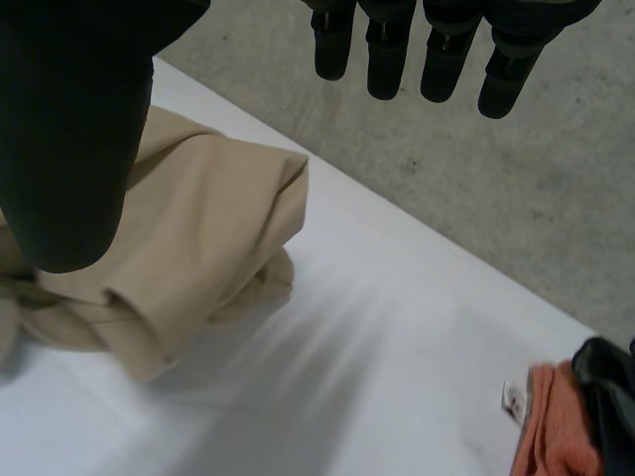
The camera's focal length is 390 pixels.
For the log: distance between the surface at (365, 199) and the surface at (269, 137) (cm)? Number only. 20.4
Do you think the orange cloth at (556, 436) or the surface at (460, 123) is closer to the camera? orange cloth at (556, 436)
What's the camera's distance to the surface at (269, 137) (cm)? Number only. 68.3
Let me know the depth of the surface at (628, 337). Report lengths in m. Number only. 0.574
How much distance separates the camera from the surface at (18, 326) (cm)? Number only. 22.8
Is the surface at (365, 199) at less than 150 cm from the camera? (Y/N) Y
